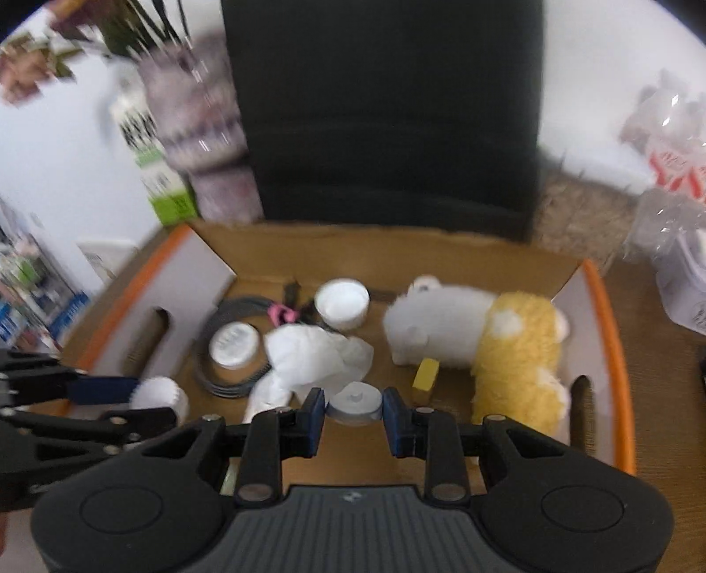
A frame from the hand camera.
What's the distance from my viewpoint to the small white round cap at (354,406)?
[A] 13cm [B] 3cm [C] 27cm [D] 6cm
A
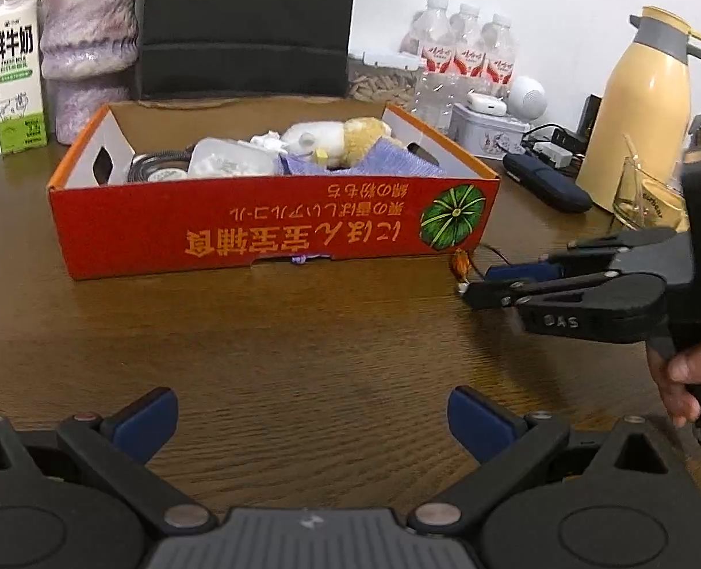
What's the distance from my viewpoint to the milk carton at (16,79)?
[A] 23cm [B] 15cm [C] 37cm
C
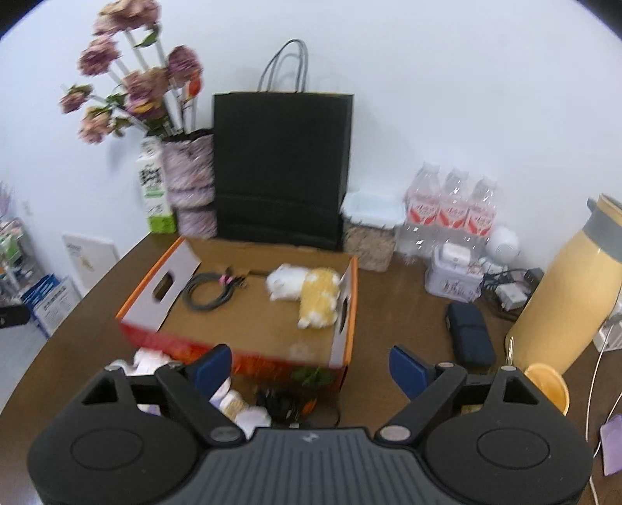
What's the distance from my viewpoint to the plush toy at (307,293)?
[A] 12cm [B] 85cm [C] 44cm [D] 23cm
C
